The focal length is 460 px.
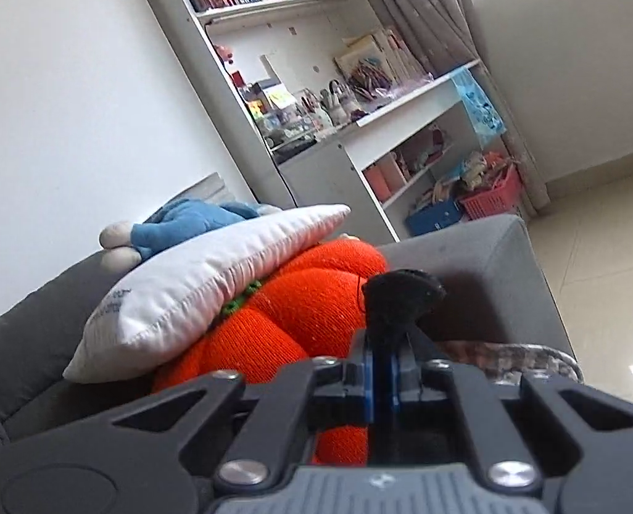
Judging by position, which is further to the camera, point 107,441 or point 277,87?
point 277,87

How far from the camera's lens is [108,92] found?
109.4 centimetres

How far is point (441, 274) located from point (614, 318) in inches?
30.32

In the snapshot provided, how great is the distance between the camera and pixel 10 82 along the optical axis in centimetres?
90.8

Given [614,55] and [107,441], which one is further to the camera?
[614,55]

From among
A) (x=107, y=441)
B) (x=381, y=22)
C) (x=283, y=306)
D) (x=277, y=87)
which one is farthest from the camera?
(x=381, y=22)

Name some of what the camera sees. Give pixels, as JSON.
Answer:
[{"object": "black garment", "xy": [403, 292]}]

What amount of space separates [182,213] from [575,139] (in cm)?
168.0

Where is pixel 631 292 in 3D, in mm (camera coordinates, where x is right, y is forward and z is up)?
(856, 1044, -112)

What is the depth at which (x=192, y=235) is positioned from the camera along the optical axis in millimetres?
642

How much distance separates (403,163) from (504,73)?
2.020 feet

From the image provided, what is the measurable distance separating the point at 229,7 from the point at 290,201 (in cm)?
66.3

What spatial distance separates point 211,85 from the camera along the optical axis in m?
1.261

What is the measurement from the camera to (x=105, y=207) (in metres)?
1.043

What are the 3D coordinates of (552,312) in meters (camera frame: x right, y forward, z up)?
(0.370, 0.656, -0.093)

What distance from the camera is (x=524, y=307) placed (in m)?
0.592

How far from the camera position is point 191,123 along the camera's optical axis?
1.258m

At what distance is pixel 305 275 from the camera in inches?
20.81
